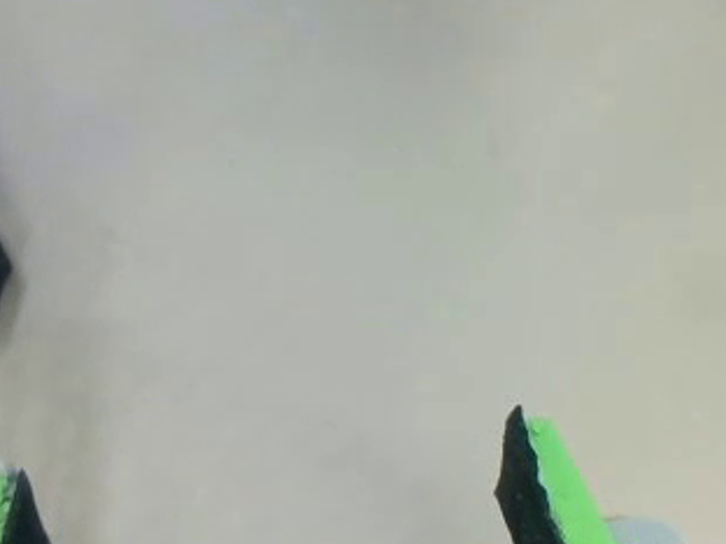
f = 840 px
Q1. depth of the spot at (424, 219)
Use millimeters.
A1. approximately 297mm

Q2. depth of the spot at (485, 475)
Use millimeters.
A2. approximately 305mm

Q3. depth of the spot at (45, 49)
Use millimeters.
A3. approximately 283mm

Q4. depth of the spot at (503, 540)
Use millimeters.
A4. approximately 308mm

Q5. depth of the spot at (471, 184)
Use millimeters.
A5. approximately 298mm

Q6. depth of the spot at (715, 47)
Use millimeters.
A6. approximately 303mm

